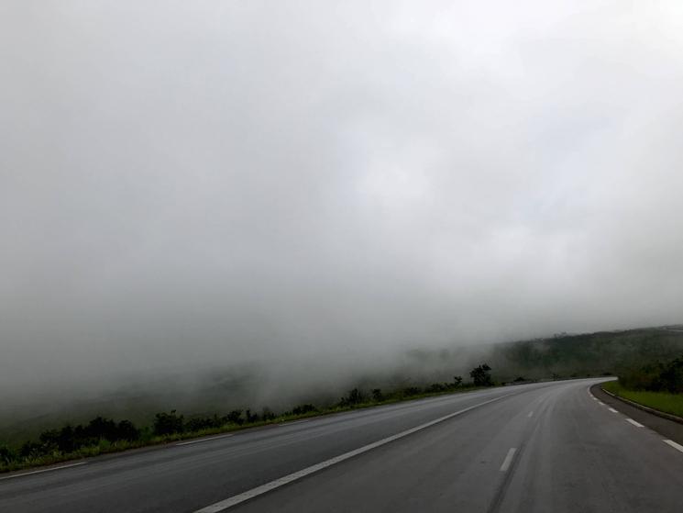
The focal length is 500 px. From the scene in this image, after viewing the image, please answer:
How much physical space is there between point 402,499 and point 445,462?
3523 mm

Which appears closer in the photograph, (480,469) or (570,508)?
(570,508)

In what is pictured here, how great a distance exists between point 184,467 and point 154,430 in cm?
1507

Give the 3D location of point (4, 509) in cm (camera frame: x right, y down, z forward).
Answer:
(-493, 370, 736)

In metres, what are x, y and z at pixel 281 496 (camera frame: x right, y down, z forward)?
(-0.89, 3.59, 7.54)

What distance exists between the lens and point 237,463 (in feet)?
36.4

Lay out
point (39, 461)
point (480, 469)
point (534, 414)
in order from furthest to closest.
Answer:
point (534, 414) > point (39, 461) > point (480, 469)

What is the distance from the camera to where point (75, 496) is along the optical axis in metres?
8.16

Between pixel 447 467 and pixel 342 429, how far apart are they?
10.1 meters

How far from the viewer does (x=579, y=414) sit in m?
21.8

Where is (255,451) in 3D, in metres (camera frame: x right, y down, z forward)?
(-2.28, 5.17, 13.34)

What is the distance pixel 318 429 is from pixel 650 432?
11186mm

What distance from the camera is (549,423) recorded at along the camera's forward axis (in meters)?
18.5

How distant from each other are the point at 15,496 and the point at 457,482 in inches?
290

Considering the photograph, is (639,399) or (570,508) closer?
(570,508)

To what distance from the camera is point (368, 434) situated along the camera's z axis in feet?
54.4

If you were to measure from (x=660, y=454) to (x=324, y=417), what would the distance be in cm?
2109

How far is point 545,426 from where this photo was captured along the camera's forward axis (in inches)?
691

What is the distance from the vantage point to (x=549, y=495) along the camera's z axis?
7438 mm

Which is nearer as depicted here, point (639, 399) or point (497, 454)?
point (497, 454)

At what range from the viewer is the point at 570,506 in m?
6.78

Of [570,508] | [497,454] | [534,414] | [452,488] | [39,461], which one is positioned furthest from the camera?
[534,414]

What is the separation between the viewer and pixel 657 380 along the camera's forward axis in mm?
38188
